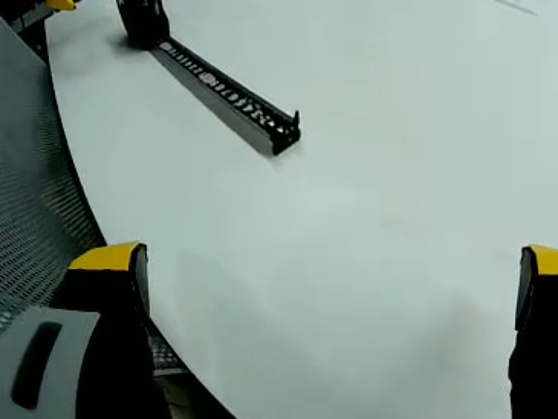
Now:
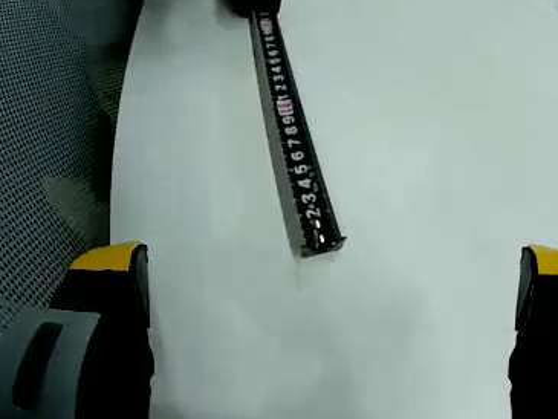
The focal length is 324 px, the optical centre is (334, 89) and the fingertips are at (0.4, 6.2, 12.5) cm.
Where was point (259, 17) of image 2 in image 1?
[157, 44]
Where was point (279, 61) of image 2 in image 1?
[188, 59]
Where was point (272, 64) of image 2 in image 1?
[188, 66]
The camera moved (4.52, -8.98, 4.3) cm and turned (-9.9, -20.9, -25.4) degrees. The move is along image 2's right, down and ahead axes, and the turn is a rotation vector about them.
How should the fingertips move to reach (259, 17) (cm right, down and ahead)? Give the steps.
Match in image 1: (157, 44)
Lens distortion: too large to triangulate
Depth: about 29.0 cm
Right of the camera: about -7.0 cm
Down from the camera: about -6.7 cm
From the fingertips = (right, down, depth) - fingertips = (-7.0, -6.7, 29.0) - (0.4, 6.2, 12.5) = (-7.4, -12.9, 16.5) cm
Is that point where the fingertips would close? no
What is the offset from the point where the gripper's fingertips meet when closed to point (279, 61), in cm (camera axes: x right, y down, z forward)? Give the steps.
Match in image 1: (188, 59)
Lens distortion: too large to triangulate
Depth: about 25.4 cm
Right of the camera = (x - centre x) * depth / focal length = (279 - 334) * 25.4 / 324 = -4.3 cm
Down from the camera = (y - centre y) * depth / focal length = (61 - 89) * 25.4 / 324 = -2.2 cm
From the fingertips = (right, down, depth) - fingertips = (-4.3, -2.2, 25.4) - (0.4, 6.2, 12.5) = (-4.7, -8.4, 12.9) cm
Is that point where the fingertips would close? no
